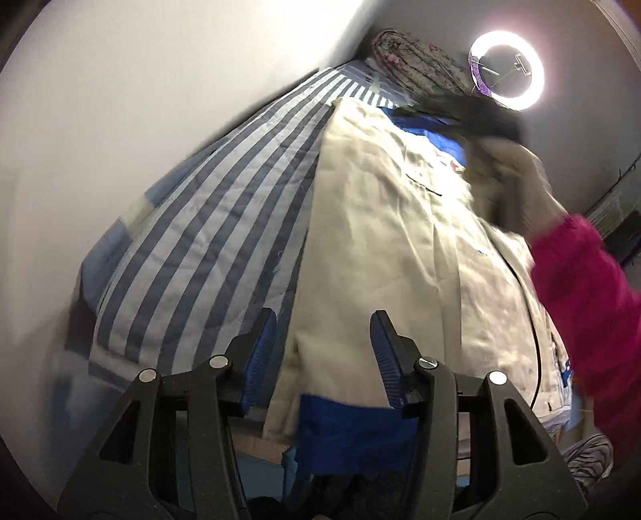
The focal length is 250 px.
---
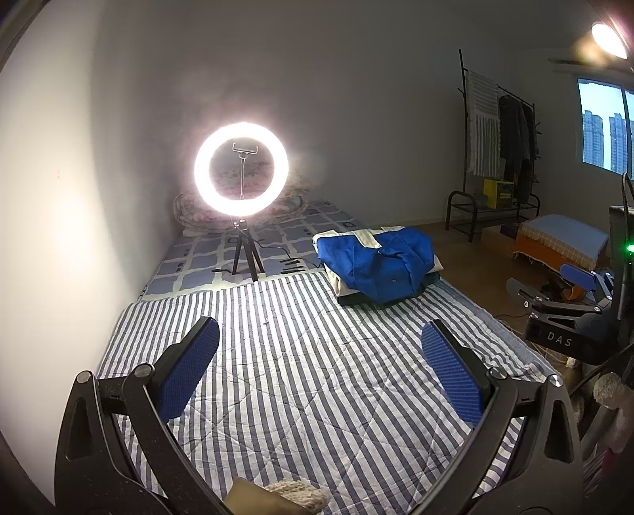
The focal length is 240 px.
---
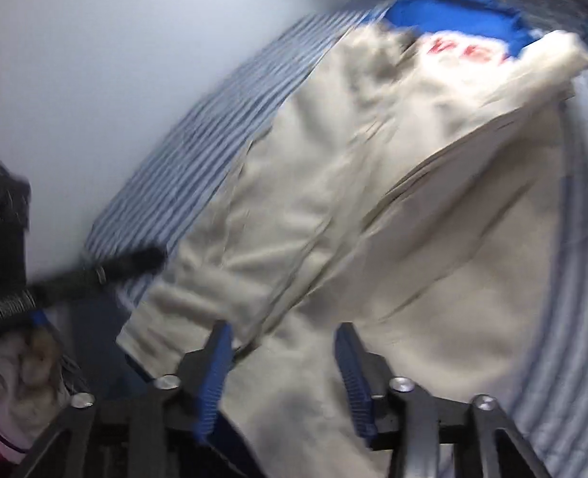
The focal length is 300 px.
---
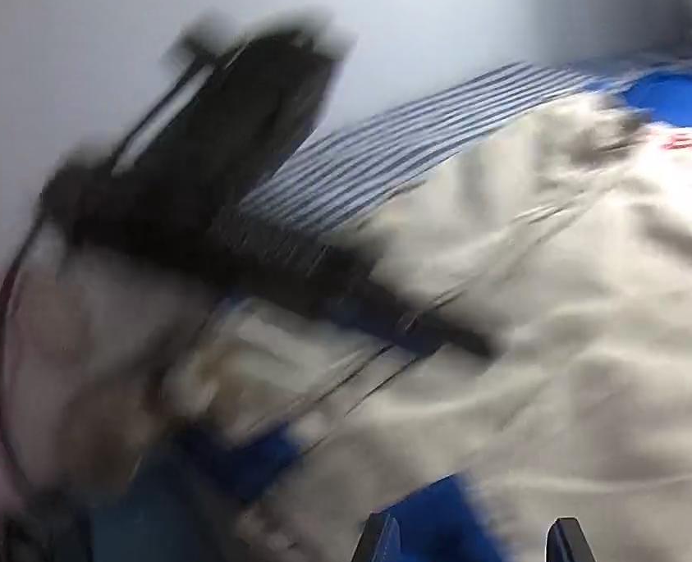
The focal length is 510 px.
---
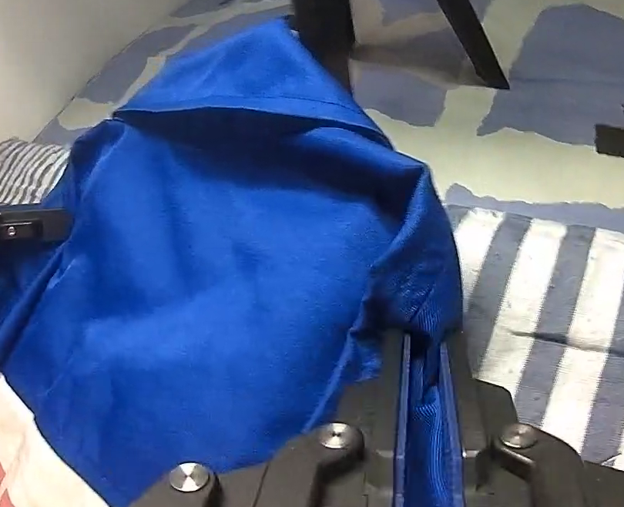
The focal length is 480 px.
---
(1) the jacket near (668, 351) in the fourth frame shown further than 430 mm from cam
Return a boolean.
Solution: false
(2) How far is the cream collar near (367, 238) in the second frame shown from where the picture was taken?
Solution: about 730 mm
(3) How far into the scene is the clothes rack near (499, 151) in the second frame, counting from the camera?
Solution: about 1762 mm
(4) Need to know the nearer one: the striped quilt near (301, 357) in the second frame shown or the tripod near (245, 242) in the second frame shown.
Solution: the striped quilt
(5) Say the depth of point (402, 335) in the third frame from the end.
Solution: about 166 mm
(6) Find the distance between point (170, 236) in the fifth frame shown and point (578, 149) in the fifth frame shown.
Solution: about 148 mm
